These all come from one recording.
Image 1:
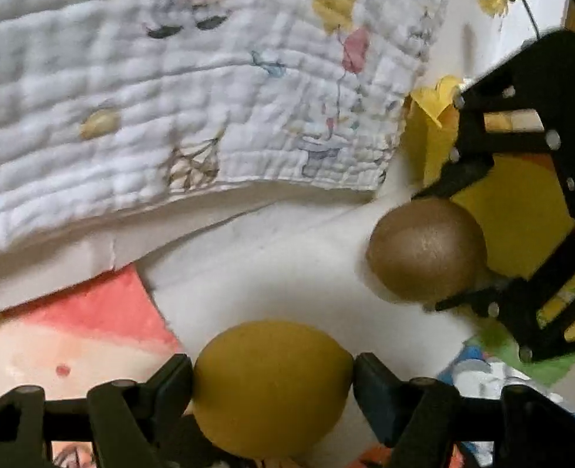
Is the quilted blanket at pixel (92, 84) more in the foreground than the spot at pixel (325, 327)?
yes

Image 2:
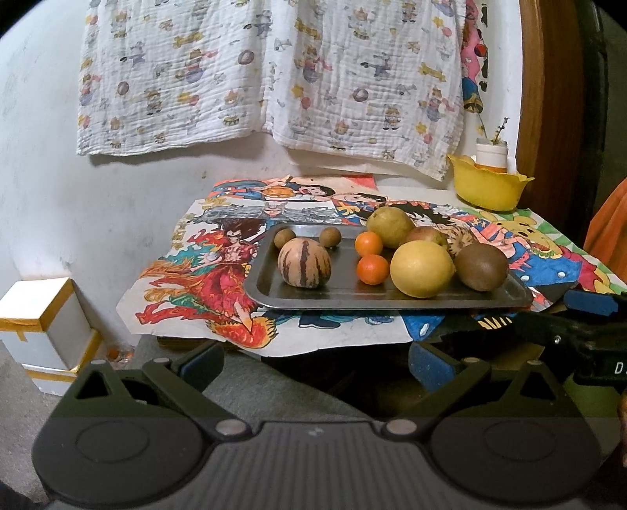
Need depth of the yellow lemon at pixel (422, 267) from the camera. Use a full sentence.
From where the picture was taken, the yellow lemon at pixel (422, 267) is about 9.8 inches away.

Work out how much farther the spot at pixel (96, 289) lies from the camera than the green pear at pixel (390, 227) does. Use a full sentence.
The depth of the spot at pixel (96, 289) exceeds that of the green pear at pixel (390, 227) by 15.6 inches.

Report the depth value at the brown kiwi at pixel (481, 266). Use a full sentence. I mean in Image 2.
From where the picture was taken, the brown kiwi at pixel (481, 266) is about 10.6 inches away.

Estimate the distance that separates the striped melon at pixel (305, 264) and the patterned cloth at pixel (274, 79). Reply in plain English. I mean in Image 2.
Straight-line distance, the striped melon at pixel (305, 264) to the patterned cloth at pixel (274, 79): 18.1 inches.

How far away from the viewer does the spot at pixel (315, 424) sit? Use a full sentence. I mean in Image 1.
Judging by eye, the spot at pixel (315, 424) is 5.4 inches from the camera.

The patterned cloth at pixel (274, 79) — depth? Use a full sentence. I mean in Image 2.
In camera coordinates, the patterned cloth at pixel (274, 79) has a depth of 19.7 inches.

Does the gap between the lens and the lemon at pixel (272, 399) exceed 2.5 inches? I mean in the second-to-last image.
yes

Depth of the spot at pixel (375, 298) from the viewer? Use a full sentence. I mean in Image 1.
The range from the camera to the spot at pixel (375, 298) is 10.4 inches.

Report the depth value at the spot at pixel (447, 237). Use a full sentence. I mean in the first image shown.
In camera coordinates, the spot at pixel (447, 237) has a depth of 8.3 inches.

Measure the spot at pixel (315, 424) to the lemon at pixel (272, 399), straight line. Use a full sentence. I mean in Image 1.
The vector from the spot at pixel (315, 424) to the lemon at pixel (272, 399) has a length of 0.7 inches.

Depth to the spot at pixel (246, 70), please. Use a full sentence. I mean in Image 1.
The range from the camera to the spot at pixel (246, 70) is 7.4 inches.

